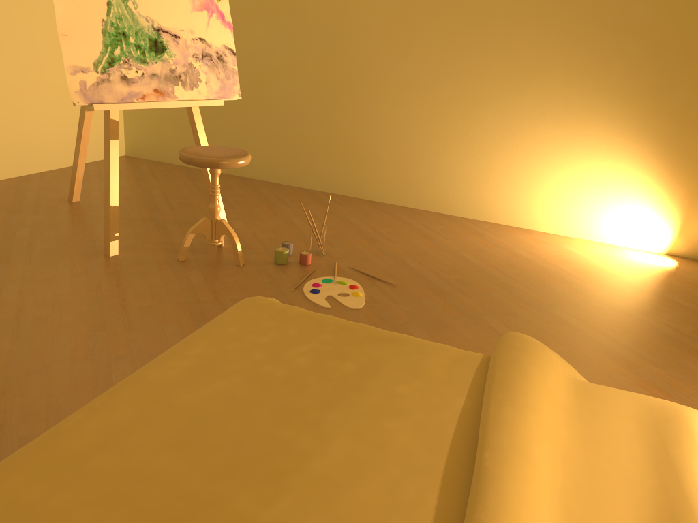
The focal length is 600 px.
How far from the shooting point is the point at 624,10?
3584mm

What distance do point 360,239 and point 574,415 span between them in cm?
244

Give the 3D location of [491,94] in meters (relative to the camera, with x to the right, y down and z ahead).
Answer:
(0.94, -1.10, 4.00)

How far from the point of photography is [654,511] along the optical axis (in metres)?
1.02

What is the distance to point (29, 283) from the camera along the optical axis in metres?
2.66

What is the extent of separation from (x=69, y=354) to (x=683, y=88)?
141 inches

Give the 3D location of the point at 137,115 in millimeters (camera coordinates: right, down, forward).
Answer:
(-1786, -1234, 5100)

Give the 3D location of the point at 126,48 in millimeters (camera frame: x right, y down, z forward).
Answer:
(-1083, -1036, 2941)

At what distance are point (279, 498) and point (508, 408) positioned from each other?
467 millimetres

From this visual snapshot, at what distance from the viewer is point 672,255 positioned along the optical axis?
153 inches

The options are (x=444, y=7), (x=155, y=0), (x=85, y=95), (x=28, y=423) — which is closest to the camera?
(x=28, y=423)

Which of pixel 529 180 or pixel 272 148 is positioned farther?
pixel 272 148

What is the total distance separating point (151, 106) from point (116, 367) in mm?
1516

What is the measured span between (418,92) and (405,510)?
11.7 ft

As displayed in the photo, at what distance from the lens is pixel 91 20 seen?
2.79 m

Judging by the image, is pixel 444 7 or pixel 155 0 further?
pixel 444 7

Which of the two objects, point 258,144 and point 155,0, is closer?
point 155,0

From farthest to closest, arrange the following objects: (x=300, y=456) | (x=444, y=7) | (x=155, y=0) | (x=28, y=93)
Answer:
(x=28, y=93)
(x=444, y=7)
(x=155, y=0)
(x=300, y=456)

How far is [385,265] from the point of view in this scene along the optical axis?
3252 mm

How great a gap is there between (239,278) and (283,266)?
28 centimetres

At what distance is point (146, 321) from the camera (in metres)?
2.42

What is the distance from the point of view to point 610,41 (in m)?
3.66

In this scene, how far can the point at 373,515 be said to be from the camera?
0.97 m
